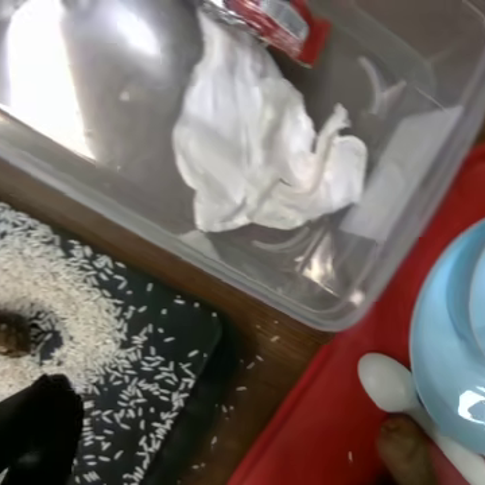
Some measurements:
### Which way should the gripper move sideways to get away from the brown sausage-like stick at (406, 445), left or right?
Left.

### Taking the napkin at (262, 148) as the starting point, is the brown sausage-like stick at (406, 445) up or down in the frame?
Down.

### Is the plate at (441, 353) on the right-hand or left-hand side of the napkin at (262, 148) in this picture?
Right.

